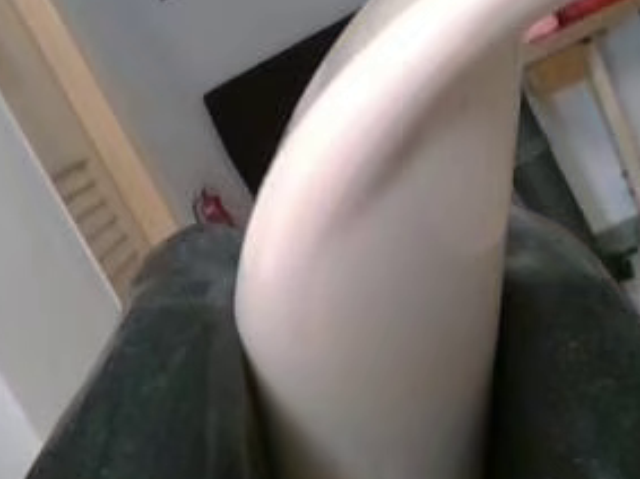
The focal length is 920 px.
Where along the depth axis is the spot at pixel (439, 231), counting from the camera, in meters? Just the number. 0.062
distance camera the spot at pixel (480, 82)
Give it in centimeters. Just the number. 5.9
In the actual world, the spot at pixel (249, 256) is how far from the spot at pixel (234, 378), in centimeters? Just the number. 0.9
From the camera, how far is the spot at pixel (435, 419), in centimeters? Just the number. 7.1
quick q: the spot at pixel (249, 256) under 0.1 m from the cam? yes
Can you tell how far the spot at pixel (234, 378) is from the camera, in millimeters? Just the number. 66
